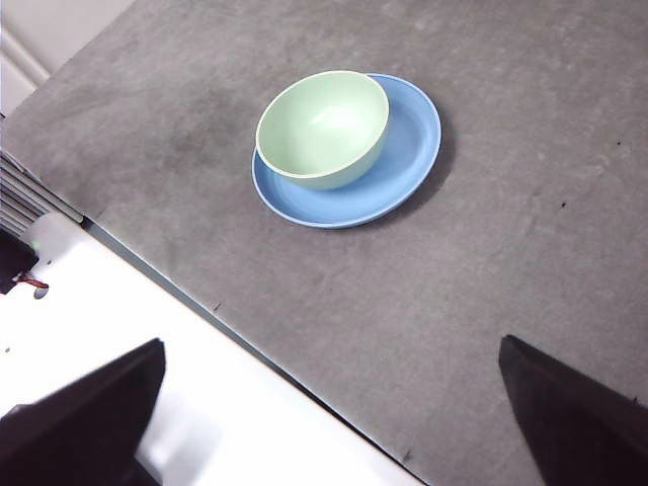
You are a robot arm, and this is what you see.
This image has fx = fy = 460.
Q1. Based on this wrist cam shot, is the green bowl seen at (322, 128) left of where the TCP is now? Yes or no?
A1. Yes.

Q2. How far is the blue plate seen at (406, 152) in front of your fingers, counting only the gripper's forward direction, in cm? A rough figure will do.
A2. 36 cm.

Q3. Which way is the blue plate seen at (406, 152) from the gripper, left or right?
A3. Right.

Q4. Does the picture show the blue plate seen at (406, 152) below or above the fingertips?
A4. Above.

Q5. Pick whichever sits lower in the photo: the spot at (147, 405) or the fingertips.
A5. The spot at (147, 405).

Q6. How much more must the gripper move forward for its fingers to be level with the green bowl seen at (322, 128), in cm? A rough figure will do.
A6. 41 cm.

